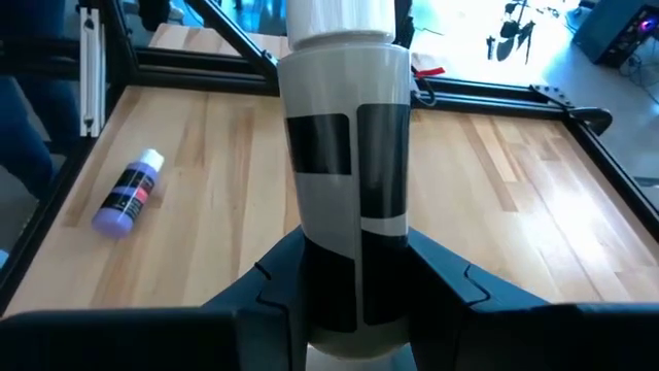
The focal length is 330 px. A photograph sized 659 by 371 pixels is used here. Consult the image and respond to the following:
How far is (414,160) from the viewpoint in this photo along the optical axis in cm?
47.3

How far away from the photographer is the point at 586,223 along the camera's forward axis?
1.460 feet

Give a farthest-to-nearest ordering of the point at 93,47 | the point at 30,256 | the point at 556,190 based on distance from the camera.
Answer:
the point at 556,190 > the point at 93,47 > the point at 30,256

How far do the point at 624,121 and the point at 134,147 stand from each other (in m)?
2.974

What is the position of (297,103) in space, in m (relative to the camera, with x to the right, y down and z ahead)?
(-0.007, -0.018, 0.076)

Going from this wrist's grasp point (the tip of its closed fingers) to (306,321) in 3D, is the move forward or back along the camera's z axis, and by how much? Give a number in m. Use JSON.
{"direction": "back", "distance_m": 0.029}

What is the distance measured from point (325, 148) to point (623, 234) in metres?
0.544

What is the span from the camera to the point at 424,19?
269.5 cm

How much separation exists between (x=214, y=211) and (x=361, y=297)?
1.042 ft

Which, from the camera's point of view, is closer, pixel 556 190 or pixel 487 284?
pixel 487 284

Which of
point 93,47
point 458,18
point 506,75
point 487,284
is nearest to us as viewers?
point 487,284

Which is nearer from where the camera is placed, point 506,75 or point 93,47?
point 93,47

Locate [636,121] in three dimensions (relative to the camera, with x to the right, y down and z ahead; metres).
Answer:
(2.143, -0.425, 2.311)

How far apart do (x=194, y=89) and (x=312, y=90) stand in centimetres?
48.1

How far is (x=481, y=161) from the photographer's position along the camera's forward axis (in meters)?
0.493

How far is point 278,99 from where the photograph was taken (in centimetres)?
51.5

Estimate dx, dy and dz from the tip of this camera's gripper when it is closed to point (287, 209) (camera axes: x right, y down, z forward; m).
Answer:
(-0.057, 0.012, 0.278)

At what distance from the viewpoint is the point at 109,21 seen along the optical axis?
0.413 meters

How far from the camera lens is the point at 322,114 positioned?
0.074 meters

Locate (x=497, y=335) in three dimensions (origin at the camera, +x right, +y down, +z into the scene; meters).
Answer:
(0.026, 0.024, 0.052)

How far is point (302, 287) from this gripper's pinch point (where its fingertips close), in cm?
4.1

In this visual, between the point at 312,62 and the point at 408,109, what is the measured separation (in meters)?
0.025

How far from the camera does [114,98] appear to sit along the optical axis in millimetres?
459

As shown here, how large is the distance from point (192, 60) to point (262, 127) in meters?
0.168

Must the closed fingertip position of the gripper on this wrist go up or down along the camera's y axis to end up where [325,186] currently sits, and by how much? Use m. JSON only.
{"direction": "up", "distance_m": 0.018}

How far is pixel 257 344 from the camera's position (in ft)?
0.135
